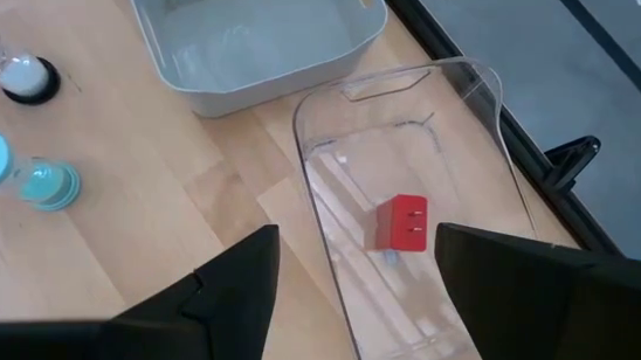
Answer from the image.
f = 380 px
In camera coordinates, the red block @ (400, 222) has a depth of 313 millimeters.
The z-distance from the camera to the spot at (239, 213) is 354 millimeters.
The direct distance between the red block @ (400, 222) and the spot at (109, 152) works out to 268 millimeters.
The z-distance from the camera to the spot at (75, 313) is 321 millimeters.
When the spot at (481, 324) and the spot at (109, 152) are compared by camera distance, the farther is the spot at (109, 152).
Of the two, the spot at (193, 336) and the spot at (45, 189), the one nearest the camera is the spot at (193, 336).
